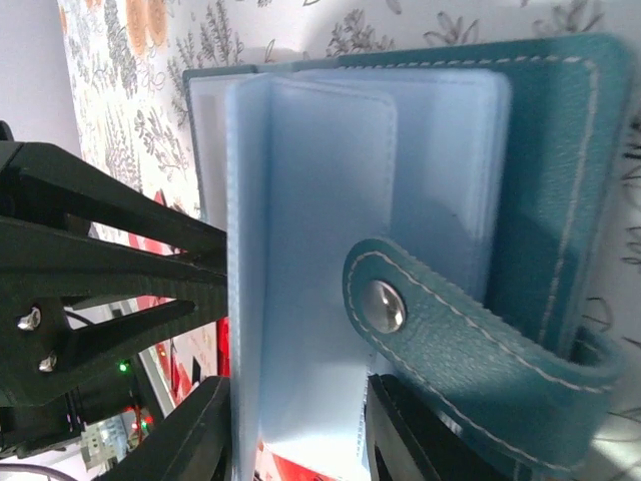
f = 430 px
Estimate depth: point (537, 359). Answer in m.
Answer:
0.061 m
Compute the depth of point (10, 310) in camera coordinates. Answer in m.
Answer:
0.112 m
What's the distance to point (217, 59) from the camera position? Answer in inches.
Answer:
6.4 in
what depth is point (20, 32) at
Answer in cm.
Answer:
50.4 cm
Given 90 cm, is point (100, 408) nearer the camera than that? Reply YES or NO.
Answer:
YES
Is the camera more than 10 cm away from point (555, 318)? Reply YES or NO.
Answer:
NO
